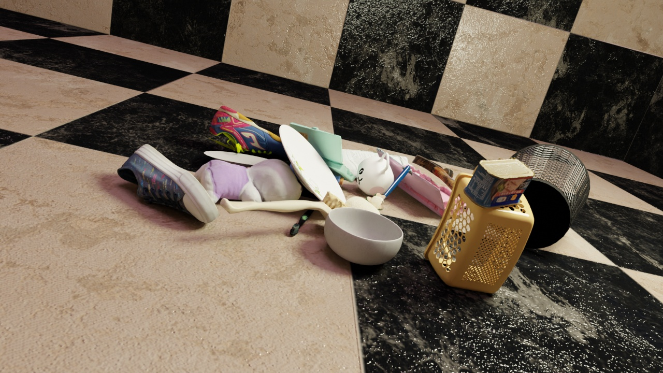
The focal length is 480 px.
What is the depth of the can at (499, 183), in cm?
74.1
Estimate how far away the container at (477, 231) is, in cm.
84.2
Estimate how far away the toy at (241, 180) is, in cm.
93.8
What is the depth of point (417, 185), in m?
1.156
